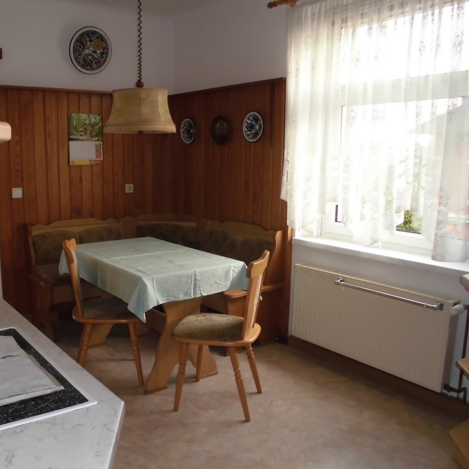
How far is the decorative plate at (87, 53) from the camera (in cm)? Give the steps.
Edge pixels: (90, 26), (90, 74)
Physical size ≈ 41.0 cm
Apparent size = 74 - 26 = 48 px
Focal length ≈ 510 px
Depth = focal length × physical size / apparent size = 510 × 41.0 / 48 = 435.6 cm
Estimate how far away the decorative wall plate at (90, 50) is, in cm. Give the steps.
Edge pixels: (90, 26), (90, 74)
Physical size ≈ 41.3 cm
Apparent size = 74 - 26 = 48 px
Depth = focal length × physical size / apparent size = 510 × 41.3 / 48 = 438.8 cm
